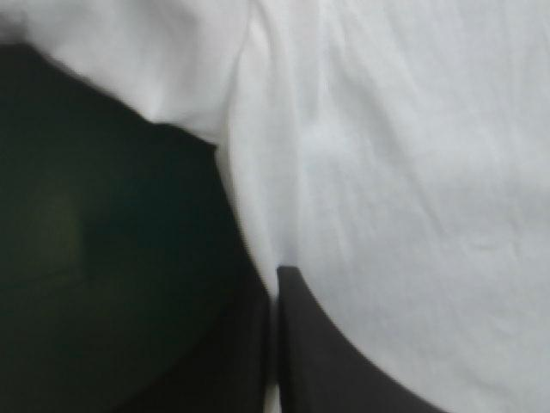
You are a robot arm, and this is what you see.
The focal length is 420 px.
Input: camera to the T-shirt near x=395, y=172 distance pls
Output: Roughly 12.3 cm.
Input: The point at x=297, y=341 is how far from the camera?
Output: Looks like 8.0 cm.
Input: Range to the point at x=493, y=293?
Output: Maybe 13.2 cm.
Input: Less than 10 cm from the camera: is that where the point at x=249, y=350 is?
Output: yes
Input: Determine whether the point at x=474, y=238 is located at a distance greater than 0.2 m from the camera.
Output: no
